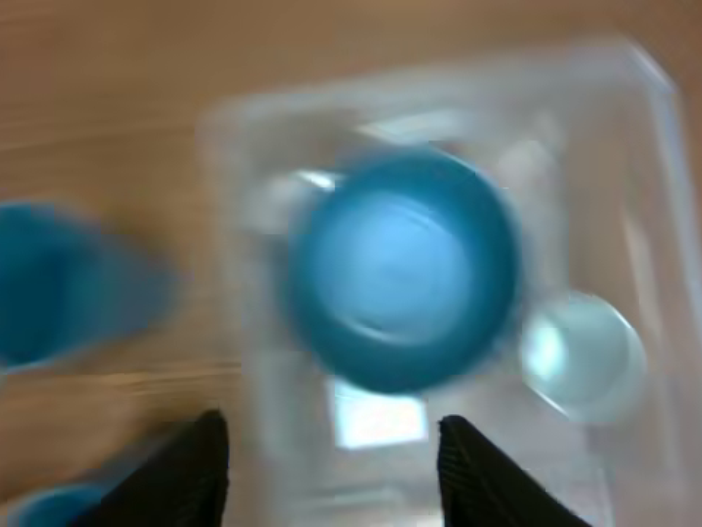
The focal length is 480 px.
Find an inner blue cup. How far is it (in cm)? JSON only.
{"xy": [401, 283], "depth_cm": 37.8}
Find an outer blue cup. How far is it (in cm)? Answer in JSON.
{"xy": [47, 290], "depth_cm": 34.7}
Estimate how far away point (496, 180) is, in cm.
40.9
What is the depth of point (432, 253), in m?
0.376
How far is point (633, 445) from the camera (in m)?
0.397
